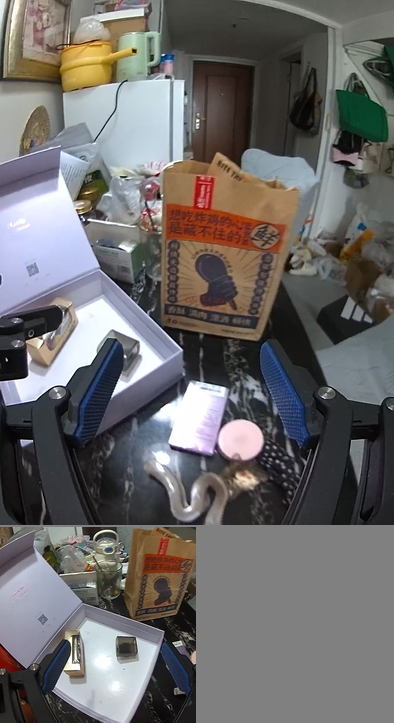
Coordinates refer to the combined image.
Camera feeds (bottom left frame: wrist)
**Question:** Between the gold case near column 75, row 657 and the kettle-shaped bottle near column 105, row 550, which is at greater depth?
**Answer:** the kettle-shaped bottle

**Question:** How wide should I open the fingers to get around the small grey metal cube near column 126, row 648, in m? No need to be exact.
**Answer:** about 0.05 m

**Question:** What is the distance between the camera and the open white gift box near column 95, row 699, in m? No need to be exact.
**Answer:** about 0.21 m

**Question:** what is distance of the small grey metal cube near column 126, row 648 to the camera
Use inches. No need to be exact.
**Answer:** about 10 in

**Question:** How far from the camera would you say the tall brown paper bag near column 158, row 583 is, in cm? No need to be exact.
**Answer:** about 27 cm

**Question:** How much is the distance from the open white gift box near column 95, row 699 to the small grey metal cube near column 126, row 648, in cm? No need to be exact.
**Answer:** about 13 cm

